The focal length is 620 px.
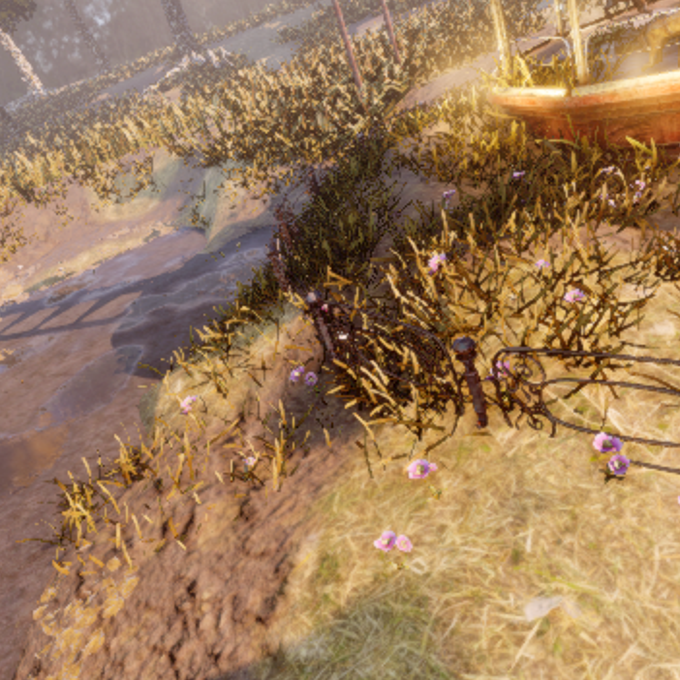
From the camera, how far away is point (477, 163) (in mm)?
9311

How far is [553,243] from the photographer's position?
606 centimetres

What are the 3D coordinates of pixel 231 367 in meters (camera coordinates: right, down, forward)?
(-1.32, 0.32, 7.45)

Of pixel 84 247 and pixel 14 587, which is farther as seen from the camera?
pixel 84 247

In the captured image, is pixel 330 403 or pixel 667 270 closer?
pixel 667 270

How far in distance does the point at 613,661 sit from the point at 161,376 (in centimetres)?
702

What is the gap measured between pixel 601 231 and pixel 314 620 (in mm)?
4690

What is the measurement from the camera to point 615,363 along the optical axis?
467 cm

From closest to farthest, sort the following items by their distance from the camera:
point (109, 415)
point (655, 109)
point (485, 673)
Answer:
point (485, 673)
point (655, 109)
point (109, 415)

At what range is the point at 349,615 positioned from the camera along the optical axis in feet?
12.7

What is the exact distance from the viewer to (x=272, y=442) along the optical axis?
6.34 meters

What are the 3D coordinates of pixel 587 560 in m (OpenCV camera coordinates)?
(1.38, 1.23, 3.55)

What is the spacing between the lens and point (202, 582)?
483cm

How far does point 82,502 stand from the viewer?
21.5 ft

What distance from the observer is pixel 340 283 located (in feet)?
23.7

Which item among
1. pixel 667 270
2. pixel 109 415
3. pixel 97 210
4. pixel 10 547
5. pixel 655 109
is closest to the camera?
pixel 667 270

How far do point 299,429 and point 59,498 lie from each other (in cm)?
289

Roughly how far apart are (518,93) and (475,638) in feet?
25.5

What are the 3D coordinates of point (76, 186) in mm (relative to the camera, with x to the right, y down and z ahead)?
(-8821, -5127, 20270)

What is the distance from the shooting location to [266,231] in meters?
13.8

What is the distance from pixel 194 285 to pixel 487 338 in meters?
7.94

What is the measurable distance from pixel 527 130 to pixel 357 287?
16.2 feet

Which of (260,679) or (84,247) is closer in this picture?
(260,679)
